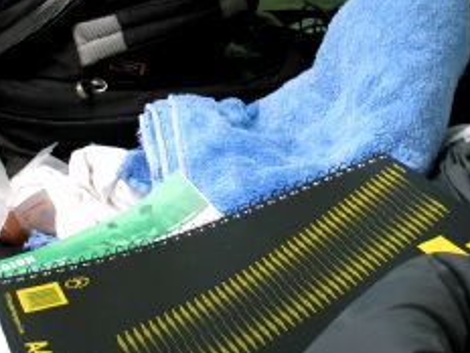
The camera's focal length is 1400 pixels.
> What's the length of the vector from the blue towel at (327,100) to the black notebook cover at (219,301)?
About 26.5 centimetres apart.
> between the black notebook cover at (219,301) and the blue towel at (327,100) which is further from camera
the blue towel
